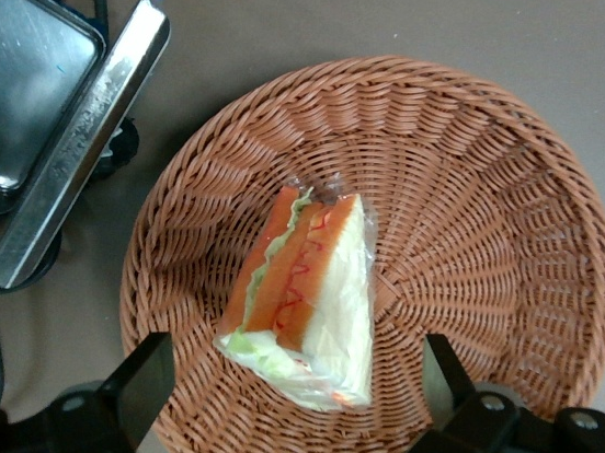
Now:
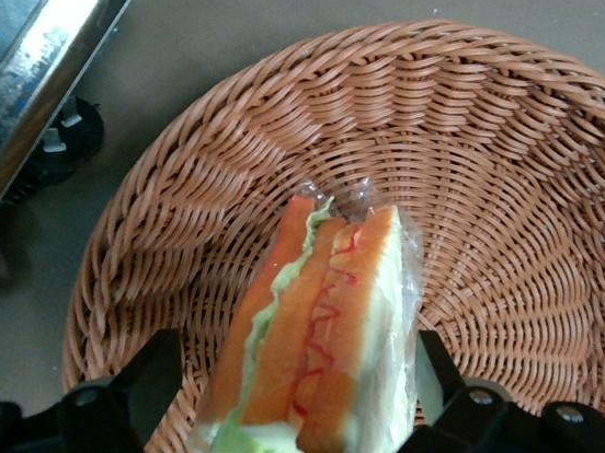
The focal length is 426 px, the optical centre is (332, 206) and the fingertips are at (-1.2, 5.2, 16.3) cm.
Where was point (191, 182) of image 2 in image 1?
[206, 178]
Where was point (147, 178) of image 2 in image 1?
[175, 177]
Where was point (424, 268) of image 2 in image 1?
[384, 240]
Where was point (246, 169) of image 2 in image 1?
[246, 166]
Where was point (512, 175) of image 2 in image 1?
[455, 168]
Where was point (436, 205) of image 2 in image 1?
[394, 192]
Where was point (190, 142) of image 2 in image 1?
[205, 151]
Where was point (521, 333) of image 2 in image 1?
[460, 289]
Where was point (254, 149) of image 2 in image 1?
[253, 152]
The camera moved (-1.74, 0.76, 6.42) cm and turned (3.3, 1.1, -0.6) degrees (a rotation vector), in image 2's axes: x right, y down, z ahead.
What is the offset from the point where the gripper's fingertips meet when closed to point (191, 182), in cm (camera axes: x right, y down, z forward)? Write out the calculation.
Match in image 1: (206, 178)
Lens distortion: small
Corrected for the turn = (206, 178) rotated by (-3.3, -1.1, 0.6) degrees = (198, 201)
Parallax in y = 201 - 182 = 19 px
Pixels from centre = 201 - 206 = -5 px
Depth = (focal length * move down - pixels from centre * move ahead) / parallax = (426 * 0.76 - (-5) * 6.42) / 19 = (323.76 - (-32.1)) / 19 = 355.86 / 19 = 18.7 cm
Right of the camera = (x - centre x) * depth / focal length = (191 - 332) * 18.7 / 426 = -6.2 cm
Down from the camera = (y - centre y) * depth / focal length = (182 - 206) * 18.7 / 426 = -1.1 cm
Offset = (right, down, depth) - fingertips = (-6.2, -1.1, 18.7) - (-1.2, 5.2, 16.3) = (-5.0, -6.3, 2.4) cm
If I closed now, would that point be between the fingertips? no
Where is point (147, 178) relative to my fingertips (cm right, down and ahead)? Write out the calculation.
Match in image 1: (175, 177)
Lens distortion: small
Corrected for the turn = (175, 177) rotated by (-3.3, -1.1, 0.6) degrees = (166, 200)
Parallax in y = 200 - 178 = 22 px
Pixels from centre = 200 - 206 = -6 px
Depth = (focal length * move down - pixels from centre * move ahead) / parallax = (426 * 0.76 - (-6) * 6.42) / 22 = (323.76 - (-38.52)) / 22 = 362.28 / 22 = 16.5 cm
Right of the camera = (x - centre x) * depth / focal length = (147 - 332) * 16.5 / 426 = -7.2 cm
Down from the camera = (y - centre y) * depth / focal length = (178 - 206) * 16.5 / 426 = -1.1 cm
Offset = (right, down, depth) - fingertips = (-7.2, -1.1, 16.5) - (-1.2, 5.2, 16.3) = (-6.0, -6.3, 0.2) cm
If I closed now, would that point be between the fingertips? no
